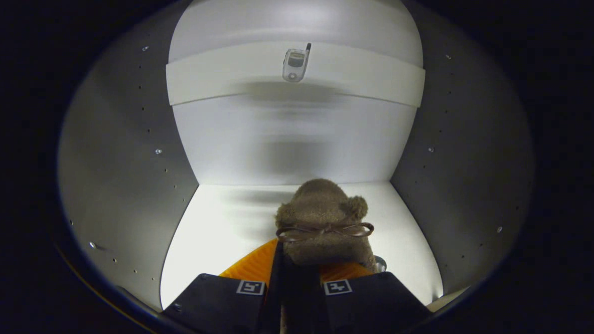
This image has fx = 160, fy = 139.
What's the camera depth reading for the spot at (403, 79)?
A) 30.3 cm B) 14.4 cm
B
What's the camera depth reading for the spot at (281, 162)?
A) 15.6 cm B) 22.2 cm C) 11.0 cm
B
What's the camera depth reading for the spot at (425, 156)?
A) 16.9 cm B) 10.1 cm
A
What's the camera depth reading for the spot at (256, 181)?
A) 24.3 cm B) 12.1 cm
A
